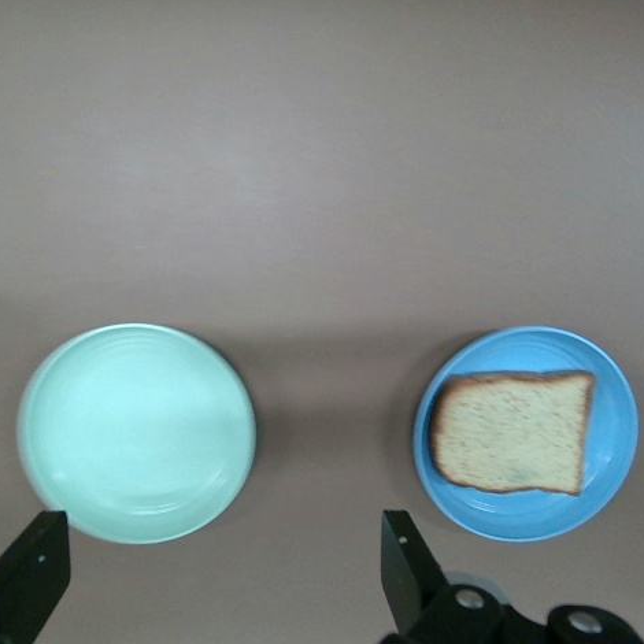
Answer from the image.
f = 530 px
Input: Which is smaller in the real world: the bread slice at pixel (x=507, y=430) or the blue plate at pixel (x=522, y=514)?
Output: the bread slice
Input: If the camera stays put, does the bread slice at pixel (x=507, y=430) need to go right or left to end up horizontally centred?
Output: left
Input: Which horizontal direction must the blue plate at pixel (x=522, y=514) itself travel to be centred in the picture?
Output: left
